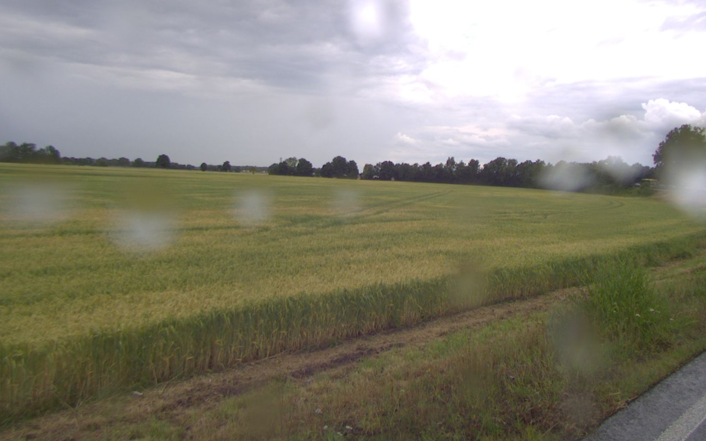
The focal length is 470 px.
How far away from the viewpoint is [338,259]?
11431 mm

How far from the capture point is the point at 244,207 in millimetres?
31128

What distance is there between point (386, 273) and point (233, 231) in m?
9.35

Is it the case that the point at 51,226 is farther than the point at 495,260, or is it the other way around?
the point at 51,226

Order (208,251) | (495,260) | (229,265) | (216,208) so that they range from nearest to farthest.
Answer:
(229,265) → (495,260) → (208,251) → (216,208)

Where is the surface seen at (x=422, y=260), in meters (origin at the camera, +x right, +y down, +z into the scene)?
(1.68, 0.92, 11.50)

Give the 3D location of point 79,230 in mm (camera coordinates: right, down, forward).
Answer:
(-9041, 299, 16113)

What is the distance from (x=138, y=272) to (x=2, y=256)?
3.73 meters

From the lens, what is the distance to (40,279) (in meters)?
8.56

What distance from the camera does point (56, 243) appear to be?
13.4m

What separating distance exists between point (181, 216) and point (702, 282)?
21.0m

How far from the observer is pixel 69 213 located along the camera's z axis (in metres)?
22.6

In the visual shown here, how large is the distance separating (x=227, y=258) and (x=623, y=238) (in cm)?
1473

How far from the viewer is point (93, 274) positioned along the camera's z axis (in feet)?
30.1

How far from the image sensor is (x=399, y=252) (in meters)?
12.9

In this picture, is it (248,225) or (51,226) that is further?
(248,225)

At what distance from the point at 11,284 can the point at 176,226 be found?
1042cm

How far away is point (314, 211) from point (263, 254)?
685 inches

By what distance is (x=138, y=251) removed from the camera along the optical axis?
1181 centimetres

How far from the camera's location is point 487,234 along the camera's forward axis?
751 inches

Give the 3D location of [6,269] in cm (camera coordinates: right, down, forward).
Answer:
(-655, 88, 930)

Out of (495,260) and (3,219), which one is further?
(3,219)

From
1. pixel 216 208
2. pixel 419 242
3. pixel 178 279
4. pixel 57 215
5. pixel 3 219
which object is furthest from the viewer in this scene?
pixel 216 208
